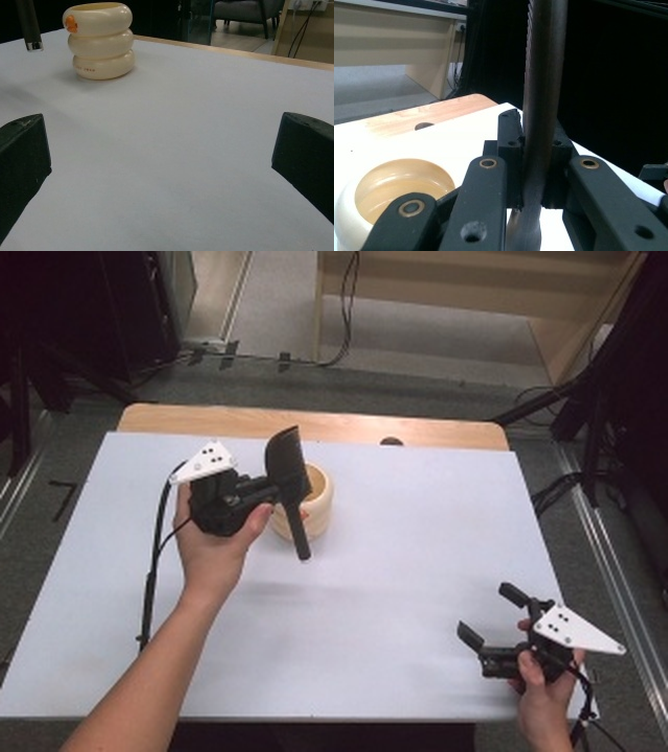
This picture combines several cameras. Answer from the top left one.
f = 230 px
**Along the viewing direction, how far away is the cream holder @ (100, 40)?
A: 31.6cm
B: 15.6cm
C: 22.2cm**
A

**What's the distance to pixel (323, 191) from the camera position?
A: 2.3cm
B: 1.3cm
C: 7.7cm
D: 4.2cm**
C

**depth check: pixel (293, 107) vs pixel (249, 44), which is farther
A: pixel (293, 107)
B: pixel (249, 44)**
B

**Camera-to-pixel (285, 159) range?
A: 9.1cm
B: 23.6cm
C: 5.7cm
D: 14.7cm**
A

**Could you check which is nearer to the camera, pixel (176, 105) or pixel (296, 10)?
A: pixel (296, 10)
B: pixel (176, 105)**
B

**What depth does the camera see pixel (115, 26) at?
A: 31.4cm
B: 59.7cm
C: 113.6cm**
A

